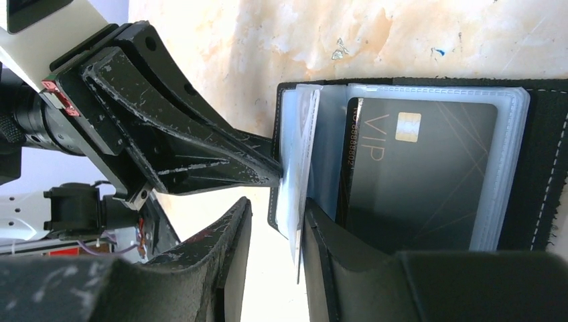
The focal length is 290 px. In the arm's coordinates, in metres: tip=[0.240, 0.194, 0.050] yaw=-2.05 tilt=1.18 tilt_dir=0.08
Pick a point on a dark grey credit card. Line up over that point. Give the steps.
Dark grey credit card: pixel (416, 147)
Spot straight below the gripper: (326, 199)
Error right in the image ≈ 0.061 m
Error up in the image ≈ 0.026 m
Image right, in the arm's axes = (cos(yaw), sin(yaw)) = (cos(-2.05), sin(-2.05)) = (-0.461, -0.887)
Image up, in the arm's axes = (-sin(yaw), cos(yaw)) = (0.887, -0.461)
Move = error right · image right + error up · image up = 0.061 · (-0.461, -0.887) + 0.026 · (0.887, -0.461) = (-0.005, -0.066) m
New position = tip + move = (0.240, 0.194) + (-0.005, -0.066) = (0.235, 0.128) m
Length of the move = √((-0.005)² + (-0.066)²) = 0.066 m
Lined up to begin with (within 0.02 m)? 0.066 ≥ 0.02, so no
